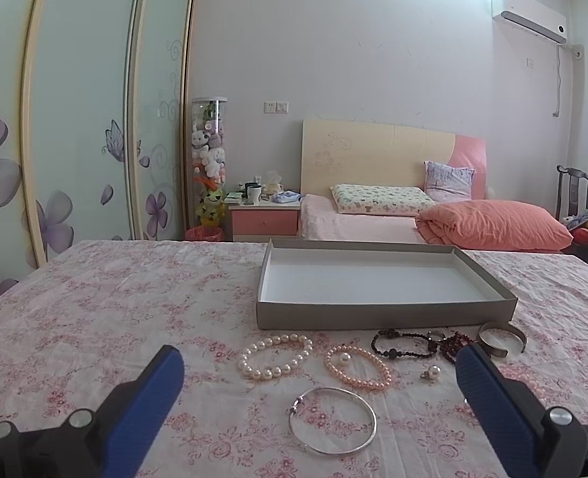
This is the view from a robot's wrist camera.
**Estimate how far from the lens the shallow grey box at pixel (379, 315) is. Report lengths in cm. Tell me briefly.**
Somewhere near 34.7 centimetres.

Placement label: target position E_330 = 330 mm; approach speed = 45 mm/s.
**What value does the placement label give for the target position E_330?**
The label gives the target position E_330 as 330 mm.

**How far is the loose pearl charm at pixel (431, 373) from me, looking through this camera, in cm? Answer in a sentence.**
The loose pearl charm at pixel (431, 373) sits about 27.2 centimetres away.

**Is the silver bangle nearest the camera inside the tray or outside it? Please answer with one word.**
Outside.

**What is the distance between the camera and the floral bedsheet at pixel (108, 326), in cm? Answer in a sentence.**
The camera is 34.1 centimetres from the floral bedsheet at pixel (108, 326).

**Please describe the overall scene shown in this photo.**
The photo shows a bedroom in which several pieces of jewellery and an empty, shallow grey tray rest on a floral-patterned cloth. In the background there are a headboard with pillows, a pink bedside cabinet, a clear column of soft toys and an air conditioner mounted high on the wall. Two dark blue gripper fingers are visible at the lower edges of the view.

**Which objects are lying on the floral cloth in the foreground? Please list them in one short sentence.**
The cloth holds a shallow grey tray, a white pearl bracelet, a pink beaded bracelet, a dark beaded bracelet, silver bangles and loose pearl pieces.

